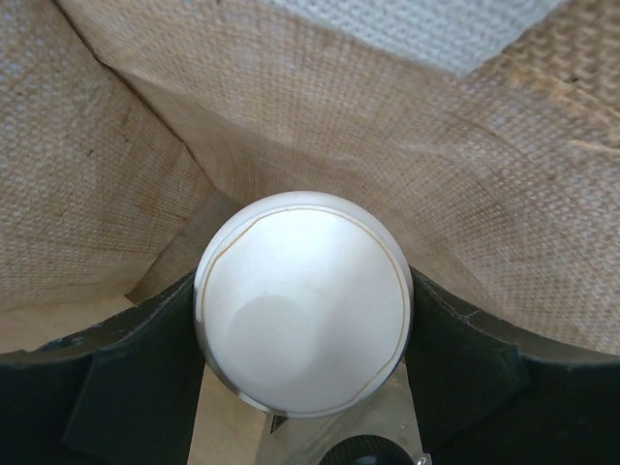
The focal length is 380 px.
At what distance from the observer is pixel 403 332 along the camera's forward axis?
93mm

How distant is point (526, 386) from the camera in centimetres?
6.2

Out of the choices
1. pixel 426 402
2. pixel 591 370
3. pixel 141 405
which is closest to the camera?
pixel 591 370

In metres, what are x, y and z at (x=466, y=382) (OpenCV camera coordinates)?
(0.035, 0.033, 0.084)

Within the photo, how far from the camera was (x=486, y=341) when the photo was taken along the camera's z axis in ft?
0.25

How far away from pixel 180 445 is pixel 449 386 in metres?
0.08

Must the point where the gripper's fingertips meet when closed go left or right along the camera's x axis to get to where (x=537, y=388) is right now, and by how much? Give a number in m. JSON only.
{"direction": "right", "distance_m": 0.037}

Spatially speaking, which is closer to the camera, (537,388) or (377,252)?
(537,388)

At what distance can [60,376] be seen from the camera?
0.06 m

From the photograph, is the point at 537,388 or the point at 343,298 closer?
the point at 537,388

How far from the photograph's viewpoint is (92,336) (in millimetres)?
81

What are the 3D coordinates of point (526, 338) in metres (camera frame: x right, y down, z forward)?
(0.046, 0.022, 0.079)

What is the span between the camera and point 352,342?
0.296 ft

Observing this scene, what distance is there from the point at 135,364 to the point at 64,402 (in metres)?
0.02

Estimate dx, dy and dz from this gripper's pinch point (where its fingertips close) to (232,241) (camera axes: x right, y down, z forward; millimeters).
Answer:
(-17, -15, -55)

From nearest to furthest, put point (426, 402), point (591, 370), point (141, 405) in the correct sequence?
point (591, 370) → point (141, 405) → point (426, 402)

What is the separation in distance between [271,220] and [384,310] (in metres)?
0.04

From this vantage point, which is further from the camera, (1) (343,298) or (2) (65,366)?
(1) (343,298)

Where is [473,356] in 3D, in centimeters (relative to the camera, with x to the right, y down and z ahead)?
(3.5, 2.7, 8.1)

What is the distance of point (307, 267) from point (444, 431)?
0.06m

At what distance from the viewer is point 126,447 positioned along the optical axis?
3.03 inches

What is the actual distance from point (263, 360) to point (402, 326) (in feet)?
0.12

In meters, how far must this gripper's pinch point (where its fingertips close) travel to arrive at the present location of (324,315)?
0.06

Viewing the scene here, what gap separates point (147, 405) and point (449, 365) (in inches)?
2.86

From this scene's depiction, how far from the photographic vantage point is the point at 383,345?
0.300ft

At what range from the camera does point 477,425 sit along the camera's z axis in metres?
0.08
